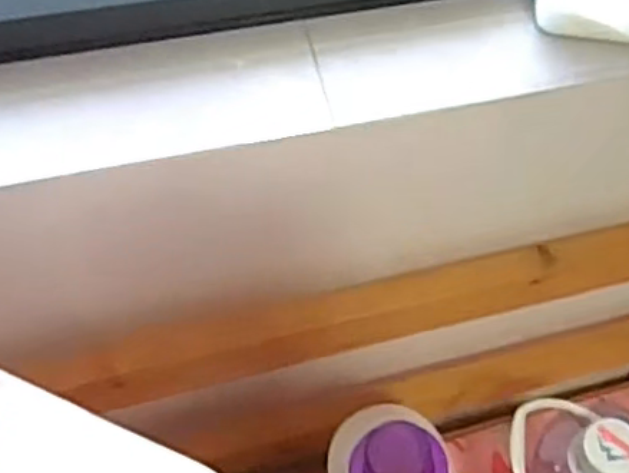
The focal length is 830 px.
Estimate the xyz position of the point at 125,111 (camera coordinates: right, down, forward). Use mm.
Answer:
(-108, -73, 491)

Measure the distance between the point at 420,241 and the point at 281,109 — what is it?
17.5 centimetres

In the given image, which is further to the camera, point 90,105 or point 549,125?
point 549,125

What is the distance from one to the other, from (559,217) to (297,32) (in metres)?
0.226

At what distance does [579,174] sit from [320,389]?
27.8 cm

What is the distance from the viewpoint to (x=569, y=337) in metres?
0.690

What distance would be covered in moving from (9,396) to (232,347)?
30.1 centimetres

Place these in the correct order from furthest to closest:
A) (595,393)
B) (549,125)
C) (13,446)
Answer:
(595,393), (549,125), (13,446)

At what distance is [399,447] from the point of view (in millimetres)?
507

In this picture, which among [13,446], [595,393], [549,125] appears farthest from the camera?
[595,393]

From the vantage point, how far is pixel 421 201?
598 mm

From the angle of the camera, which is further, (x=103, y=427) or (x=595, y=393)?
(x=595, y=393)

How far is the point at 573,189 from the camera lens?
565mm

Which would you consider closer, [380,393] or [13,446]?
[13,446]

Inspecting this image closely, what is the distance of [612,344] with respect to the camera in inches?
27.61

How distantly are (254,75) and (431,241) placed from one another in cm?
19.2

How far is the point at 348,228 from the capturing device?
0.604 meters

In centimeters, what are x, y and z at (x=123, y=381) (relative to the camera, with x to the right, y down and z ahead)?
(-11.4, 8.8, 52.5)

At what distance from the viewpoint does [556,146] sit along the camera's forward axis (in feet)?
1.833

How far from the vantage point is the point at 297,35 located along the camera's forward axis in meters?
0.516

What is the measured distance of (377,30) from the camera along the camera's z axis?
0.514m

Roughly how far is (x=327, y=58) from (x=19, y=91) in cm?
18.0

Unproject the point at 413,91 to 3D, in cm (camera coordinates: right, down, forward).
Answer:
(6.0, -8.8, 49.3)
